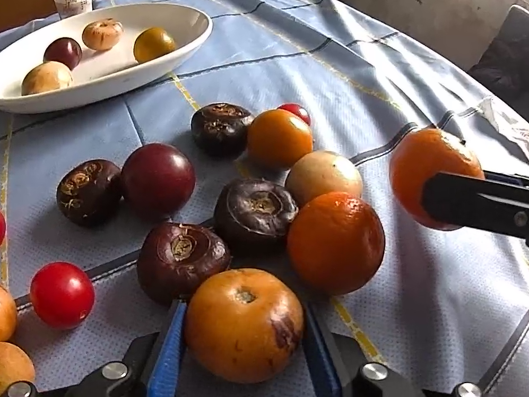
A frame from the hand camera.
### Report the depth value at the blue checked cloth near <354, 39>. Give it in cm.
35.2 centimeters.

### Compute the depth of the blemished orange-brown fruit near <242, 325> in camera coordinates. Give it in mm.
102 millimeters.

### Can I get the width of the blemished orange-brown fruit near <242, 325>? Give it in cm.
4.1 centimeters.

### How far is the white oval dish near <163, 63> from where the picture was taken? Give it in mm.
224 millimeters.

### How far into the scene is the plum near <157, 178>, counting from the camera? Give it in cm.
15.4 centimeters.

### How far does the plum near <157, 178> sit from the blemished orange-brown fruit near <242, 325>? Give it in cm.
8.7 centimeters.

